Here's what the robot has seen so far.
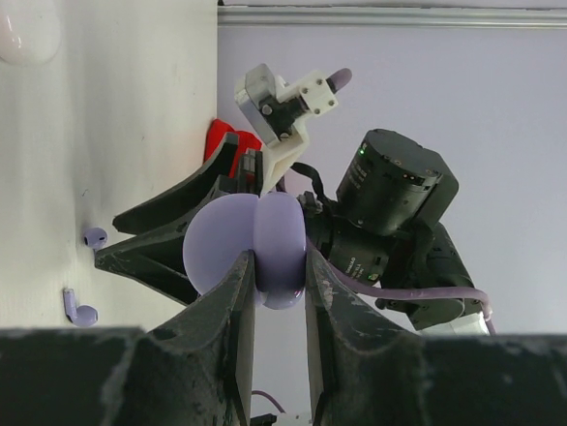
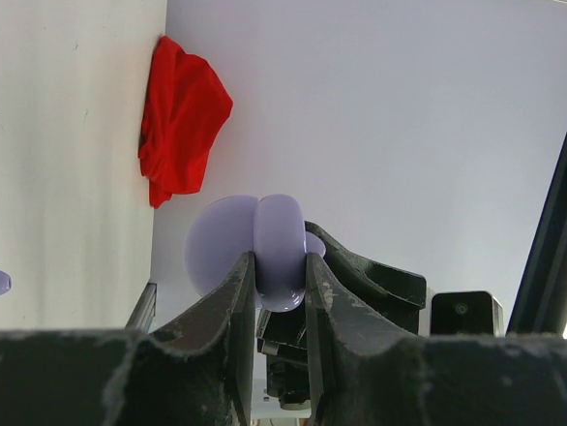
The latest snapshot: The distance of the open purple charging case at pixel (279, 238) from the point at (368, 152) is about 0.72 m.
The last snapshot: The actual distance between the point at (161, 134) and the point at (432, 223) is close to 0.65 m.
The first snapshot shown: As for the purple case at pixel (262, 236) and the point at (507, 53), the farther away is the point at (507, 53).
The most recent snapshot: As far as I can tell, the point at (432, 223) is 0.89 m from the camera.
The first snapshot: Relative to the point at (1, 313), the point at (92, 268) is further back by 0.09 m.
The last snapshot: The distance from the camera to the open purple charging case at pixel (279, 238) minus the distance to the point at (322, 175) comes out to -0.68 m.
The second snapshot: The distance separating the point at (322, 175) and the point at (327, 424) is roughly 0.76 m.
